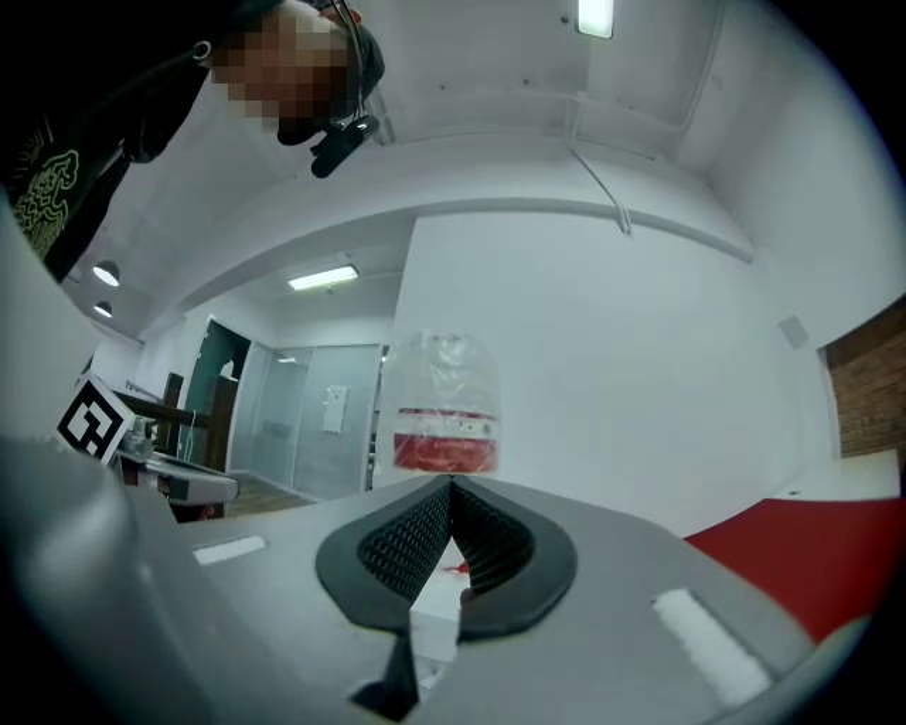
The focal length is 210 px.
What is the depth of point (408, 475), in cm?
30.0
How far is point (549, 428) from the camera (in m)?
0.534
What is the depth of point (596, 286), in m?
0.635
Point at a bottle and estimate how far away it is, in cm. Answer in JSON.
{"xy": [442, 402], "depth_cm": 33.7}
